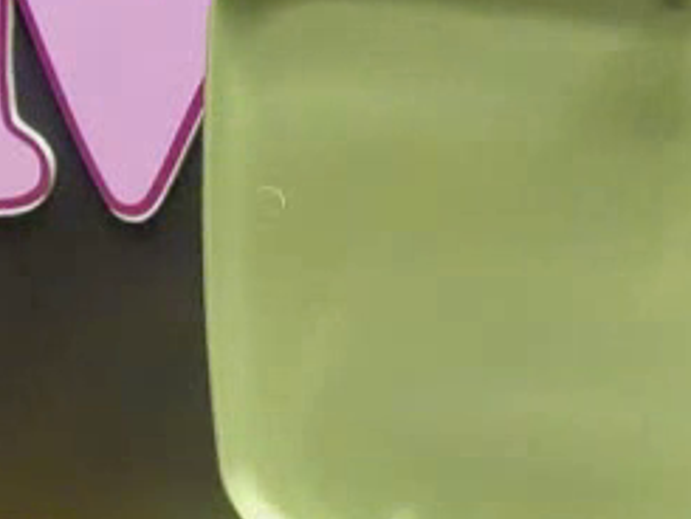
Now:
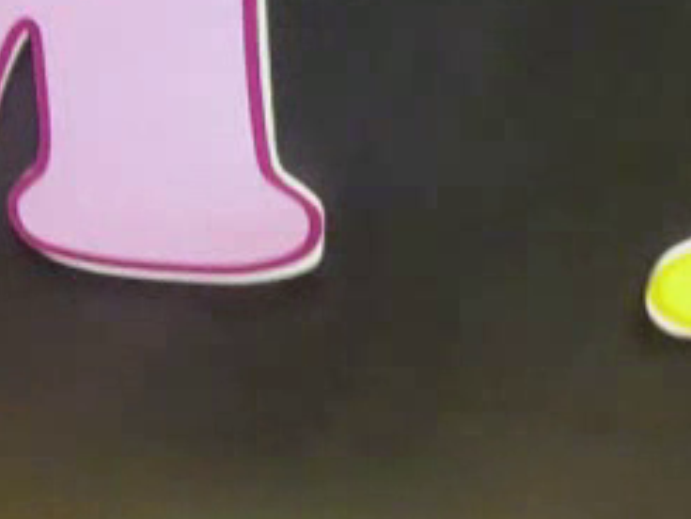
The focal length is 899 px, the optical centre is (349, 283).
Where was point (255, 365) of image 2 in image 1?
hidden
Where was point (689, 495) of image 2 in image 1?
out of view
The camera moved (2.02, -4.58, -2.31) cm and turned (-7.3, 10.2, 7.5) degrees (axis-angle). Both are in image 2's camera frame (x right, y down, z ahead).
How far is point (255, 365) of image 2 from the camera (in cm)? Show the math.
In image 1: hidden, so can't triangulate
Depth: about 45.4 cm
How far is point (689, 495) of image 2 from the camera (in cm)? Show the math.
In image 1: out of view, so can't triangulate
Depth: about 48.8 cm
